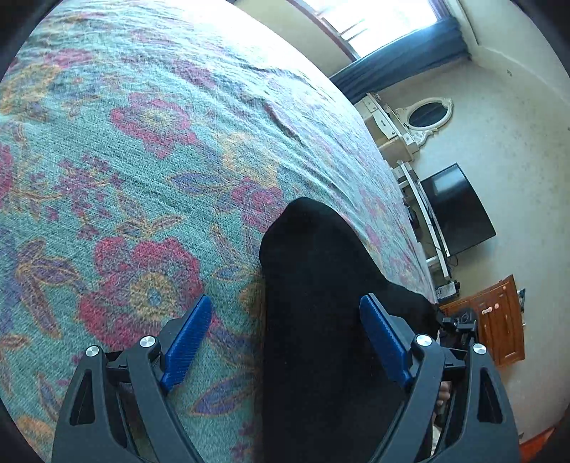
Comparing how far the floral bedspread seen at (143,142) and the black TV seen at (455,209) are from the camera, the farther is the black TV.
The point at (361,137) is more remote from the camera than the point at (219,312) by 737 mm.
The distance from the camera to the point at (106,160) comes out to 99 mm.
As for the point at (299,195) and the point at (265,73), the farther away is the point at (265,73).
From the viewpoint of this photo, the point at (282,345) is 124 mm away.
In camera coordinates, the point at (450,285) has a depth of 1399 mm.
